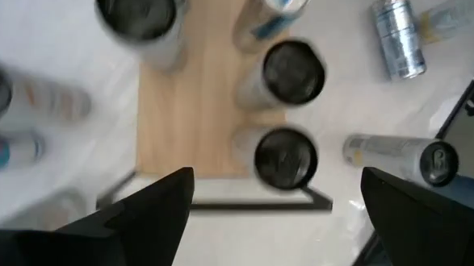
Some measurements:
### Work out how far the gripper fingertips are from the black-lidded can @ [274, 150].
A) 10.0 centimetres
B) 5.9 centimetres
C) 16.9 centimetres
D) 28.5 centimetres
A) 10.0 centimetres

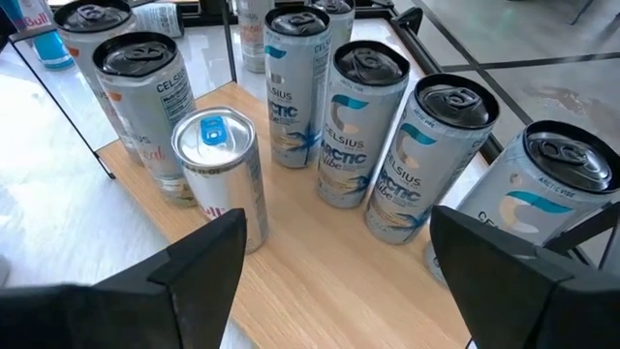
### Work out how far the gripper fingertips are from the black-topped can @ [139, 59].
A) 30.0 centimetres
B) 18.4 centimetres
B) 18.4 centimetres

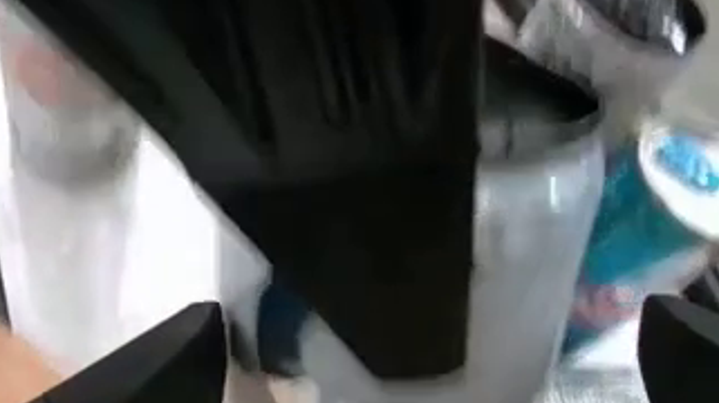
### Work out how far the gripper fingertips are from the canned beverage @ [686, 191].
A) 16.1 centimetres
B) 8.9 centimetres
A) 16.1 centimetres

